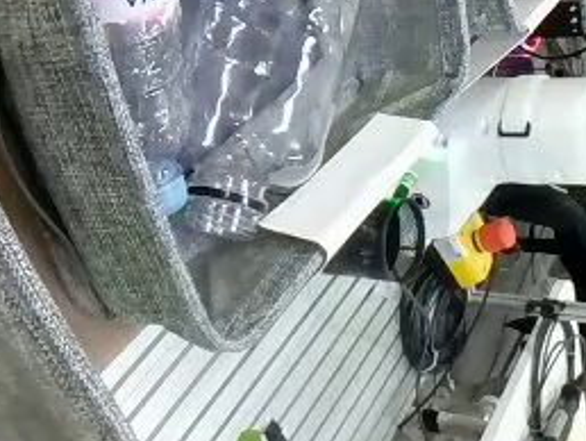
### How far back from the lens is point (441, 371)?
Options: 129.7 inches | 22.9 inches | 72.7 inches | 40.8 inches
40.8 inches

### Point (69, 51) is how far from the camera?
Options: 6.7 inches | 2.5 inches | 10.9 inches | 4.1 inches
10.9 inches

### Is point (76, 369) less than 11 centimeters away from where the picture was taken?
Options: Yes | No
No

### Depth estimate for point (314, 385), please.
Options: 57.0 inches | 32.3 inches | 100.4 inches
32.3 inches

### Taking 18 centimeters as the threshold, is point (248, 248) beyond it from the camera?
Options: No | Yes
Yes

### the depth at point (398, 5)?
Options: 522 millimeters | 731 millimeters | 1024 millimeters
522 millimeters

